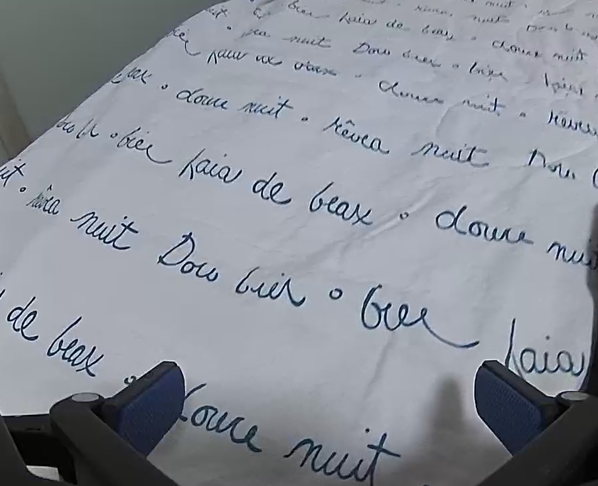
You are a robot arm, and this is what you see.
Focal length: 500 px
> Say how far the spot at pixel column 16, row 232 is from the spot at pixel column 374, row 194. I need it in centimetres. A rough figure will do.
21 centimetres
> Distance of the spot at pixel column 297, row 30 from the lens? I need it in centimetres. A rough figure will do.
43 centimetres
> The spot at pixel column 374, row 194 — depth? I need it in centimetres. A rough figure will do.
26 centimetres
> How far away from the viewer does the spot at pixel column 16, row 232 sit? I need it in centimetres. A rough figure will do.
26 centimetres
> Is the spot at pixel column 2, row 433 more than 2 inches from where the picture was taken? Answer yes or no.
Yes
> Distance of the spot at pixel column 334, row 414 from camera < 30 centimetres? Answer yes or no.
Yes
